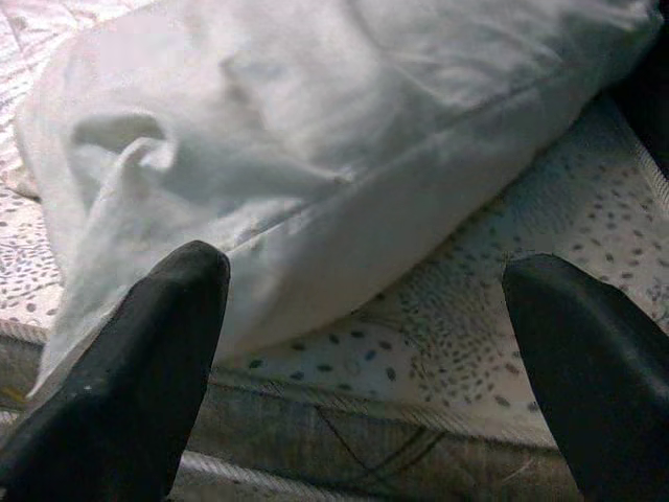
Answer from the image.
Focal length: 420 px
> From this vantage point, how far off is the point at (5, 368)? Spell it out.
twenty-seven centimetres
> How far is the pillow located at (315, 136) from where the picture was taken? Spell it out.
seventeen centimetres
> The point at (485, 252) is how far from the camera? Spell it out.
thirty-one centimetres
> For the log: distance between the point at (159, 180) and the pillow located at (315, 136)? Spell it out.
six centimetres
